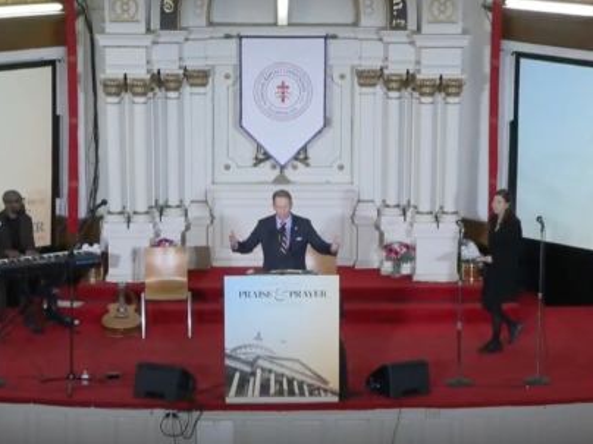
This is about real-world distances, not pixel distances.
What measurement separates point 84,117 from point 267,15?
2148 millimetres

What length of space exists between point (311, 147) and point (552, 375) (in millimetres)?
3814

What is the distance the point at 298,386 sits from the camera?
15.1 metres

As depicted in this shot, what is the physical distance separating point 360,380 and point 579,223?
3715 mm

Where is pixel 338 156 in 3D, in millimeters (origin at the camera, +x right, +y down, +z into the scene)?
(414, -655, 18576)

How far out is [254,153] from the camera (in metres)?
18.5

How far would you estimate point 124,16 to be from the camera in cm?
1775

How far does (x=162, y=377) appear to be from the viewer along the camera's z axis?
49.7 feet

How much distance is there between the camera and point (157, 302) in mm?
17557

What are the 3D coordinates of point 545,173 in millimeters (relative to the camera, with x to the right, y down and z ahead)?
(2488, -484, 18772)

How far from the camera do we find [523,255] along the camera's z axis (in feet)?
62.5

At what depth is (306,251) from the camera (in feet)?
55.3

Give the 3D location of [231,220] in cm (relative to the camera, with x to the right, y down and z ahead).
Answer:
(-65, -1, 1856)

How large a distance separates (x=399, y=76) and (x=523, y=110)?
1.48 metres

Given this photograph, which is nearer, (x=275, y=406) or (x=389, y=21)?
(x=275, y=406)

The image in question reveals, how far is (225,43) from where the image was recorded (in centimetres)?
1826

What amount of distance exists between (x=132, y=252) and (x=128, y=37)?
6.85ft

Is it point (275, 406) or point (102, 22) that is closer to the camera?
point (275, 406)

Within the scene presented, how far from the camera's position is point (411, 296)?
1792cm

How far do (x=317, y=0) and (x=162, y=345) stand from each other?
12.5 feet

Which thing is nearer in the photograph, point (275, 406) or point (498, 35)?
point (275, 406)
